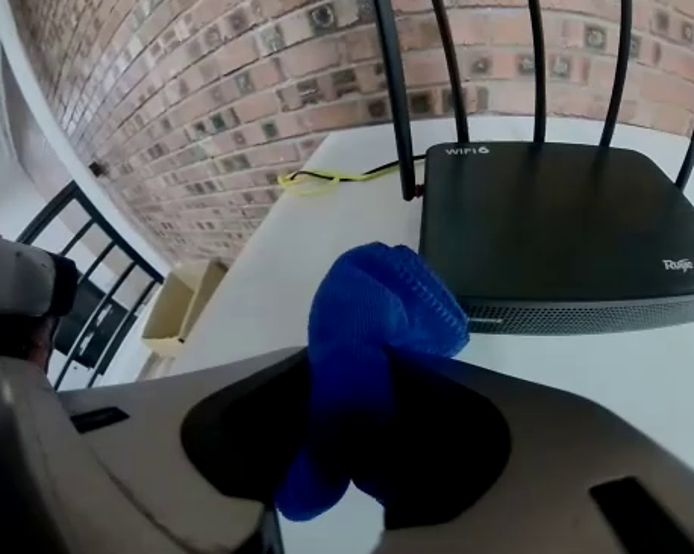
**Question:** Which of the spot at pixel (376,65) and the spot at pixel (231,262) is at the front, depth-wise?
**Answer:** Looks like the spot at pixel (376,65).

**Question:** Is the spot at pixel (506,52) nearer to the point the photo was taken from than the spot at pixel (514,239)?
**Answer:** no

**Question:** Which one's nearer, the spot at pixel (411,252) or the spot at pixel (175,320)?
**Answer:** It looks like the spot at pixel (411,252) is nearer.

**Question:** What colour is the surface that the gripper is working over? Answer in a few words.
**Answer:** White.

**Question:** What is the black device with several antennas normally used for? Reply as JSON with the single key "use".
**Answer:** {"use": "providing a wireless internet connection"}

**Question:** The spot at pixel (412,114) or the cloth seen at (375,315), which one's closer?
**Answer:** The cloth seen at (375,315).

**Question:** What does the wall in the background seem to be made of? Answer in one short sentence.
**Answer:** The wall seems to be made of reddish bricks with pale mortar.

